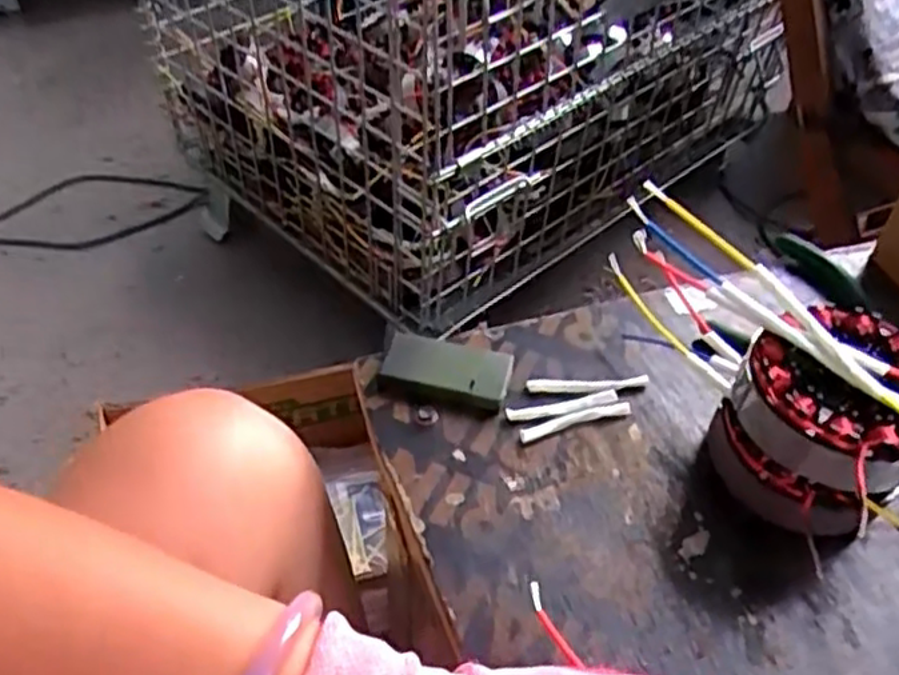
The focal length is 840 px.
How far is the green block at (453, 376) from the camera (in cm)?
45.0
